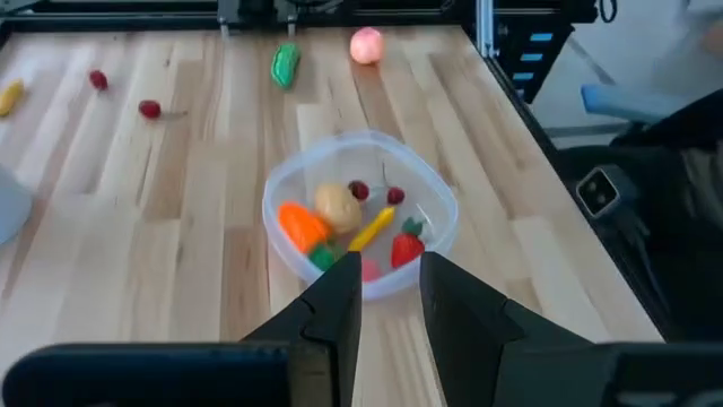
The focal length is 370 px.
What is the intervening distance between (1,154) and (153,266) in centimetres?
25.0

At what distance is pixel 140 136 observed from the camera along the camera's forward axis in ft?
1.473

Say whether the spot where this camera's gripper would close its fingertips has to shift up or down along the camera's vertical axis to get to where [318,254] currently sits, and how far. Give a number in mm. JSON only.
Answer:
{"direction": "down", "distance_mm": 23}

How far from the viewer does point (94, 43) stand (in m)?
0.561

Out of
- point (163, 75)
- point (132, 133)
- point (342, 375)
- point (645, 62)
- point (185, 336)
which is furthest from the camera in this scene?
point (645, 62)

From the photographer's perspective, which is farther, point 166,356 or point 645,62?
point 645,62

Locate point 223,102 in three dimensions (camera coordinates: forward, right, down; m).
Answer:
(0.502, -0.195, -0.145)

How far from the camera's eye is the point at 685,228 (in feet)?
1.572

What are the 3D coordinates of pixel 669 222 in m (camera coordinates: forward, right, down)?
(0.484, 0.408, 0.020)

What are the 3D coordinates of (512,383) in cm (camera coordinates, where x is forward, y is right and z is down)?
(5.6, 2.3, 2.7)

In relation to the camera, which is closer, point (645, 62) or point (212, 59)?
point (212, 59)

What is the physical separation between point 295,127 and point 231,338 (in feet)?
0.914

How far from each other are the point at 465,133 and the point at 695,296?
313mm

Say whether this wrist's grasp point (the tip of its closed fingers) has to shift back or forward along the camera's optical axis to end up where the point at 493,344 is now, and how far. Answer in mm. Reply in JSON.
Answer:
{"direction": "back", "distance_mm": 48}

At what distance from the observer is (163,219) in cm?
37.9

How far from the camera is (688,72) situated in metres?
2.443

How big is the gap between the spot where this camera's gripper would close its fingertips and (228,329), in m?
0.260

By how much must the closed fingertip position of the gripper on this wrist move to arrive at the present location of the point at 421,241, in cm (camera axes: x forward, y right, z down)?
(28.0, 5.1, 1.7)

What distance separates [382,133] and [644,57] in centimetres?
295.8

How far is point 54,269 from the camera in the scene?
13.26 inches

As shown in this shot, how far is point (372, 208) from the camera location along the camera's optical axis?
0.411 metres

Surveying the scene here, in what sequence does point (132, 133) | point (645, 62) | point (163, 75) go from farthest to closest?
point (645, 62) → point (163, 75) → point (132, 133)

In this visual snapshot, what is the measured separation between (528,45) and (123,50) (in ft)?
2.485

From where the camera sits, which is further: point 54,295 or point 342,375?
point 54,295

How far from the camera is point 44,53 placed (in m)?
0.534

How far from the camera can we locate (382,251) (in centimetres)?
37.6

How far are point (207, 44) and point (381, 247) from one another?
0.453 m
